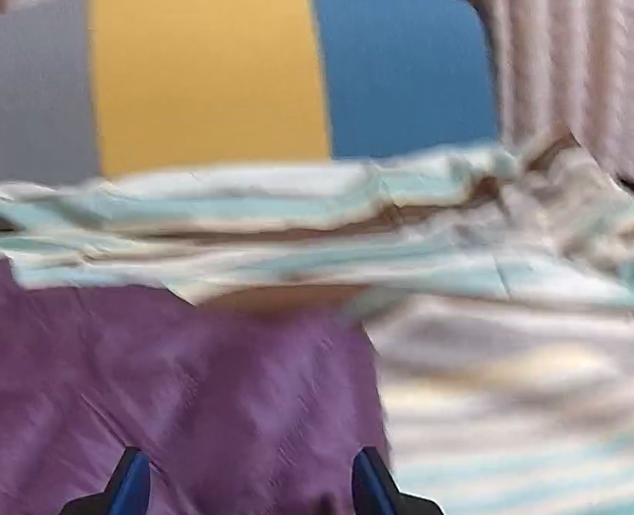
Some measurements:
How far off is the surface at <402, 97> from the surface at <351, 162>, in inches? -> Roughly 6 in
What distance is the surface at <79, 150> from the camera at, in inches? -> Roughly 27 in
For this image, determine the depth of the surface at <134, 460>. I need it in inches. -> Roughly 4 in
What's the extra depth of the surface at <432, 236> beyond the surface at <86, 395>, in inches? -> Roughly 19 in
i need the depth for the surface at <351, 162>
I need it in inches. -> Roughly 32 in
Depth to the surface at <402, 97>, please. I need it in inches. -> Roughly 33 in
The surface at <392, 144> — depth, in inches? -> Roughly 33 in
